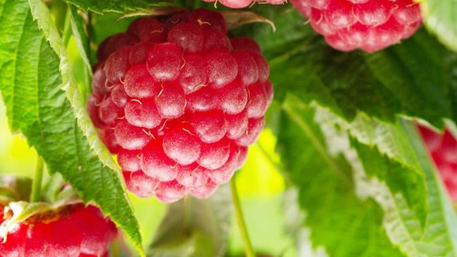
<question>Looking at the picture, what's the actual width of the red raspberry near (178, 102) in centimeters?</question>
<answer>about 2.0 centimetres</answer>
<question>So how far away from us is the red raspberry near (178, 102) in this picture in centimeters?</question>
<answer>about 15.3 centimetres</answer>
